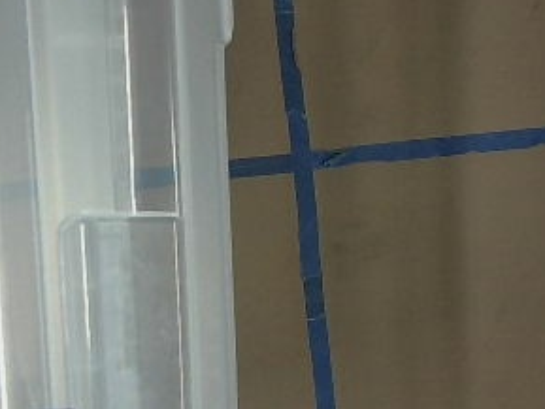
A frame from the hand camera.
> In this picture, how far from the camera is the spot at pixel (306, 383)? Measure in metres.
0.479 m
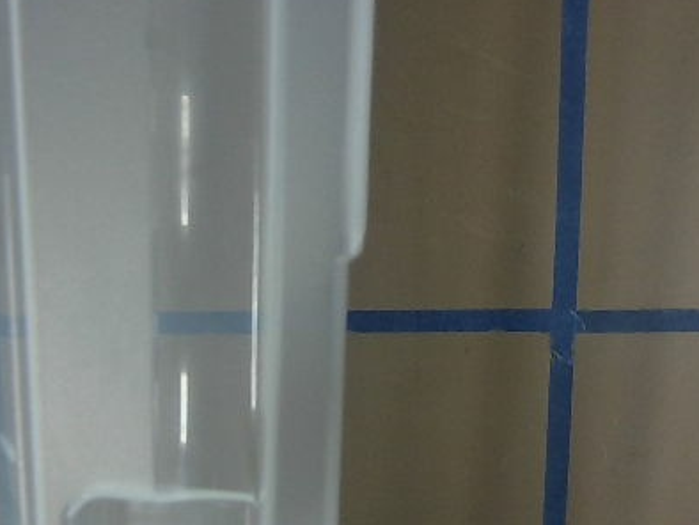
> In this picture, how far from the camera is the spot at pixel (215, 247)? Measure in metres.
0.344 m
